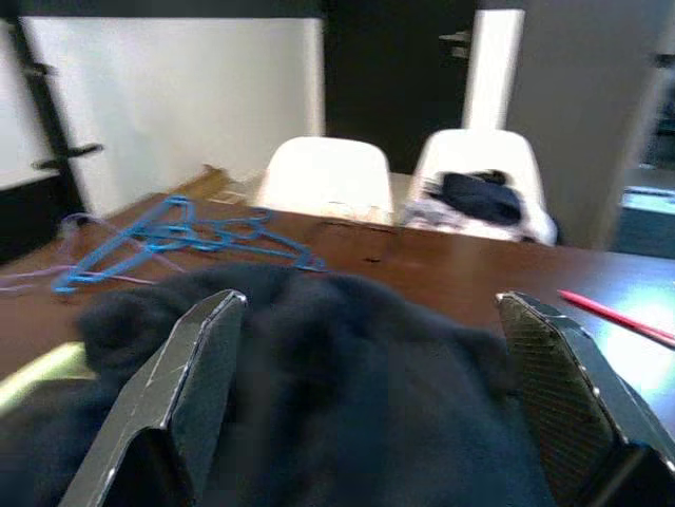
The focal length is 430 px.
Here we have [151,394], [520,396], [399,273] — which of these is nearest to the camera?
[151,394]

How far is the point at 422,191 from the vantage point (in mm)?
1087

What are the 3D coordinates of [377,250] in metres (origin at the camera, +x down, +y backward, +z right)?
(0.001, -0.684, 0.061)

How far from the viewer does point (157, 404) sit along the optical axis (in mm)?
69

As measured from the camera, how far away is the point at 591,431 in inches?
2.80

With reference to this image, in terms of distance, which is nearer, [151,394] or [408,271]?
[151,394]

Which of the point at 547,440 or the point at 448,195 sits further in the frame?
the point at 448,195

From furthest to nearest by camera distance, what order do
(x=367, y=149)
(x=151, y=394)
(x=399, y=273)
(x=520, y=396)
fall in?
(x=367, y=149) > (x=399, y=273) > (x=520, y=396) > (x=151, y=394)

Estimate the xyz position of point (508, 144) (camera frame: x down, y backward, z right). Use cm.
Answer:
(-27.3, -110.1, 44.0)

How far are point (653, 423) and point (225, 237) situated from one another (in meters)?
0.709

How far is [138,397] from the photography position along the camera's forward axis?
0.231 ft

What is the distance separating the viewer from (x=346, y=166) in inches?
35.89

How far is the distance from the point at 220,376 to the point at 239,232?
679 mm

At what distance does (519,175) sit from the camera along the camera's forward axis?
109.1 centimetres

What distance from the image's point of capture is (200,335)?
8.3 centimetres

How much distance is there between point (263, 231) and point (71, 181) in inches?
16.95

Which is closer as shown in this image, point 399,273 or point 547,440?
point 547,440

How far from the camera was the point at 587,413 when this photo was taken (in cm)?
7.2

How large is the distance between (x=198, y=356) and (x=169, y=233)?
0.713 meters

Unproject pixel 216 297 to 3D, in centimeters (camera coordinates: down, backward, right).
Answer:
(1.1, -10.3, -2.9)

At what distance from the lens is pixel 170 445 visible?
0.222 feet

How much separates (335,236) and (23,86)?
0.629 m
